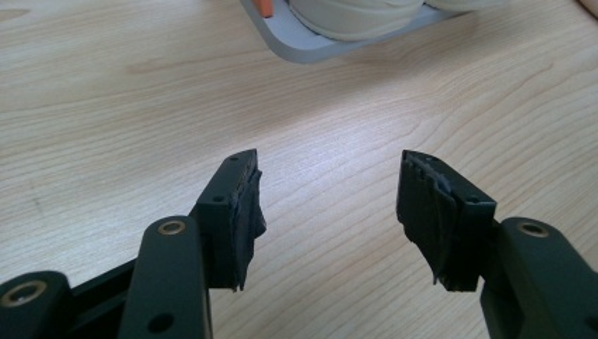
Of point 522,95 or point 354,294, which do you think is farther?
point 522,95

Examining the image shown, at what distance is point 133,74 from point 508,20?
30.0cm

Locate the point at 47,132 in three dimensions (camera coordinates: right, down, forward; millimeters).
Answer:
(-121, -18, 146)

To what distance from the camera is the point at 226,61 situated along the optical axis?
18.3cm

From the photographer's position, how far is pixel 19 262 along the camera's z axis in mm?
125

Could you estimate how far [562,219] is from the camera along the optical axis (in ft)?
0.645

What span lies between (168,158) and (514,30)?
294 mm

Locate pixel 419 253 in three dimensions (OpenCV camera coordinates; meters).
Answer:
(0.065, 0.045, 0.166)

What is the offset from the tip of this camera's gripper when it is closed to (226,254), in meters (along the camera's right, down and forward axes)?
(-0.028, 0.020, -0.035)

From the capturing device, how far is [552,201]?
200 mm

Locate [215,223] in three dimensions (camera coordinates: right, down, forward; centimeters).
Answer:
(-2.1, 1.3, 7.5)

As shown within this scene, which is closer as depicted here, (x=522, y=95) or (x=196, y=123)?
(x=196, y=123)

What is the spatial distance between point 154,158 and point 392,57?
169mm

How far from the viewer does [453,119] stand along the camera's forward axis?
207 mm

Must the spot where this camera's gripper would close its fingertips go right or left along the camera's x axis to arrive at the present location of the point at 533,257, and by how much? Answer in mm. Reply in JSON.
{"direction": "right", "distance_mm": 36}

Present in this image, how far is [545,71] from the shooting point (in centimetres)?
24.9

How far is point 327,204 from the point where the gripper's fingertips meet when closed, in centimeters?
5.6

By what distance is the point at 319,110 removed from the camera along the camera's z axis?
7.28 inches

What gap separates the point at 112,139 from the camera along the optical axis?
0.151m

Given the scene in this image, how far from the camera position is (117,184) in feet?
0.473

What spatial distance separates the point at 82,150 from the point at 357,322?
15.6 cm

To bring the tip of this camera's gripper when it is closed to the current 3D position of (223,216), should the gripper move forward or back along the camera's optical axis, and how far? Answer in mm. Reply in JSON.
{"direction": "back", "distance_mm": 38}

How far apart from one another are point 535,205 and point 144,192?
23.2 cm

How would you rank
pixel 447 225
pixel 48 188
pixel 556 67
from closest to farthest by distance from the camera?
pixel 447 225 < pixel 48 188 < pixel 556 67

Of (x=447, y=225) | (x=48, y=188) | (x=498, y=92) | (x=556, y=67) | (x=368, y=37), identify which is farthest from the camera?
(x=556, y=67)

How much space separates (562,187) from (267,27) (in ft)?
0.730
